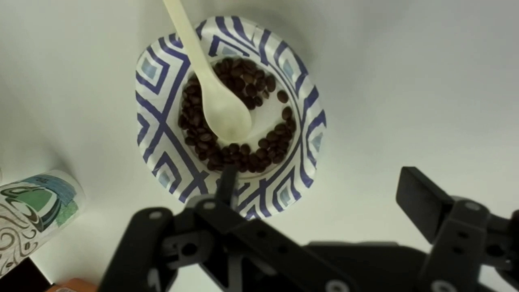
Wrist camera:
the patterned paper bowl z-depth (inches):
9
